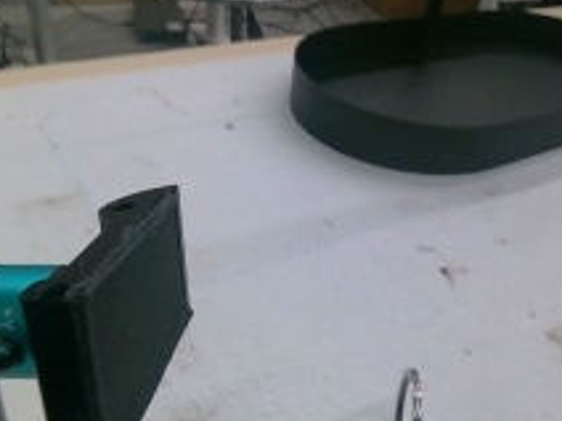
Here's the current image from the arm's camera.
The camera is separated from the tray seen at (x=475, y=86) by 42 centimetres.
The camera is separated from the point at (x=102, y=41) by 213 centimetres.
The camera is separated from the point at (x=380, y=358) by 20 centimetres.
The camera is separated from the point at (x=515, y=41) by 48 centimetres.
